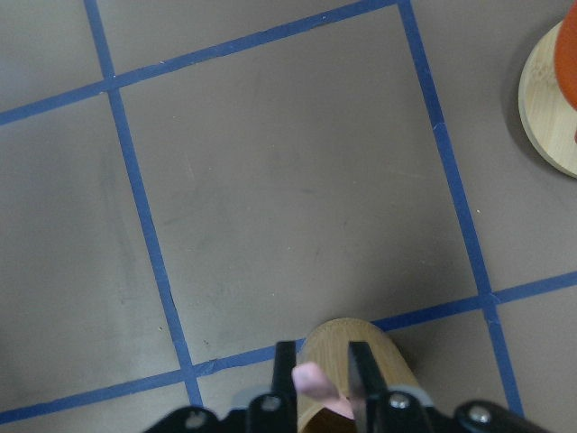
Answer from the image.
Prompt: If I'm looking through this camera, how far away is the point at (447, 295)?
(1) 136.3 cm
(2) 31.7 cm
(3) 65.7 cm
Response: (2)

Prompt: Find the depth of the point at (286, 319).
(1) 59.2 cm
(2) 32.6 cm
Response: (2)

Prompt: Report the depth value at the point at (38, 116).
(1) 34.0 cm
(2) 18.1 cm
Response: (1)

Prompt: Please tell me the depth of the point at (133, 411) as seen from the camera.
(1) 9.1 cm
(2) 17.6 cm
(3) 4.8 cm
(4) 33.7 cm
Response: (4)

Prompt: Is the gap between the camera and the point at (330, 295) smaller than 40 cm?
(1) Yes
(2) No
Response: (1)

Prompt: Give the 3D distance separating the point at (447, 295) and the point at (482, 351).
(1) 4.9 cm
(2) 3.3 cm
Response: (1)

